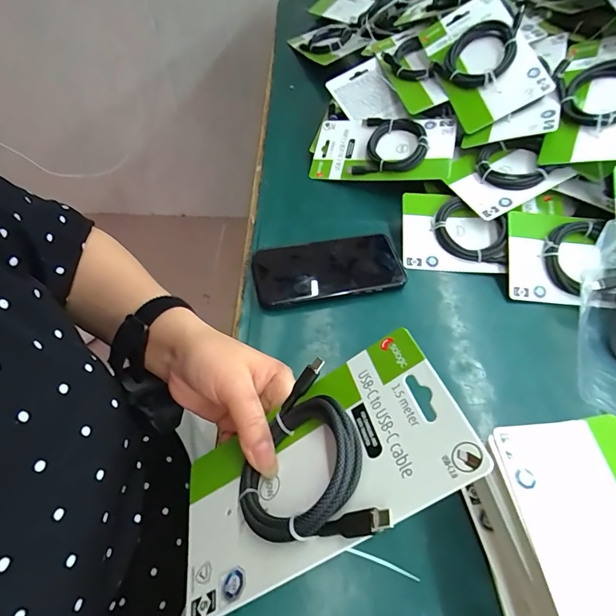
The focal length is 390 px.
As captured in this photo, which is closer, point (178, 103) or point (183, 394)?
point (183, 394)

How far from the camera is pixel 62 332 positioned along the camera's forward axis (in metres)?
0.261

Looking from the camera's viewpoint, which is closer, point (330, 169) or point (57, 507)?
point (57, 507)

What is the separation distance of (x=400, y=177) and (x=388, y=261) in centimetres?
13.7

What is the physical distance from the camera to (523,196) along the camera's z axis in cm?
43.8

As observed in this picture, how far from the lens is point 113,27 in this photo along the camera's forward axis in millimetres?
1044

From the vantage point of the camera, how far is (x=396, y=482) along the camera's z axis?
0.190 meters

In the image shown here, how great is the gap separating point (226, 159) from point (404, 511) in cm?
139.9

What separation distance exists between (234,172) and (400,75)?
0.961m

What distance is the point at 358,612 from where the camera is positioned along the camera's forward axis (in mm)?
257

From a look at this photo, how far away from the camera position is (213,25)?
1074 millimetres

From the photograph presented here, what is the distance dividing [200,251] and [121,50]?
727 mm

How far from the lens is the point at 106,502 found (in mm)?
251

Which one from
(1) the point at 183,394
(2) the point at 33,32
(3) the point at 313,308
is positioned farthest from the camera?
(2) the point at 33,32

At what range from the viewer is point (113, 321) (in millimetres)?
333

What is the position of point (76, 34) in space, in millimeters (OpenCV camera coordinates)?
(-635, -750, 1073)

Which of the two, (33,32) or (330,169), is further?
(33,32)

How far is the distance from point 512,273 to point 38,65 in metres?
1.398

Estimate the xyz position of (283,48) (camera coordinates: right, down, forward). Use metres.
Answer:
(-0.047, -0.497, 0.750)

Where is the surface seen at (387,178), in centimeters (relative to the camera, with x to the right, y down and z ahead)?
(10.2, -16.7, 50.3)

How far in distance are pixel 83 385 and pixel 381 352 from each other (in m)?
0.191

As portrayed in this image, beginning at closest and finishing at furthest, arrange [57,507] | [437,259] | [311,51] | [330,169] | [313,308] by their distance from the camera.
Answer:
[57,507], [313,308], [437,259], [330,169], [311,51]

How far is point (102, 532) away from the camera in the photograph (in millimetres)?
247
